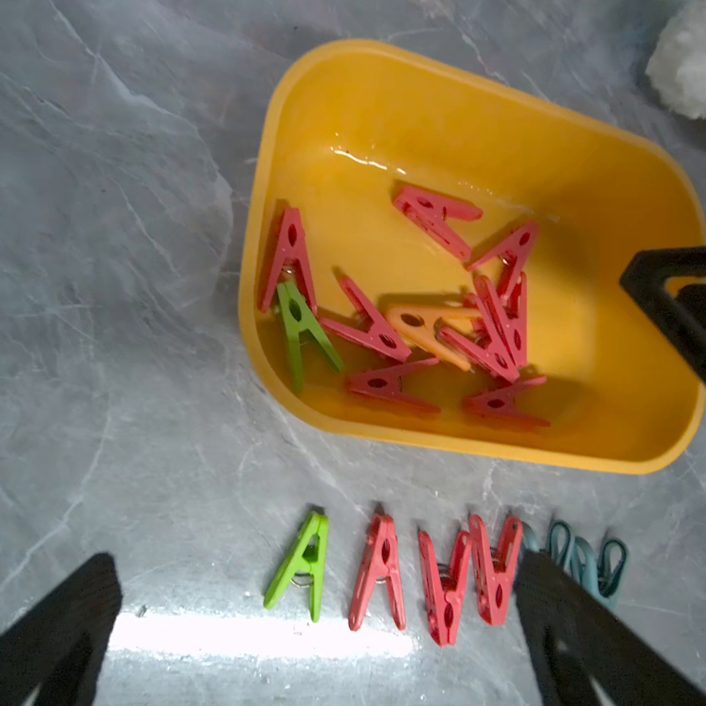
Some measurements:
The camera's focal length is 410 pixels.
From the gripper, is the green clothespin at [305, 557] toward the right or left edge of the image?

left

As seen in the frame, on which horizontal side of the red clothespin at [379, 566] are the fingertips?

left

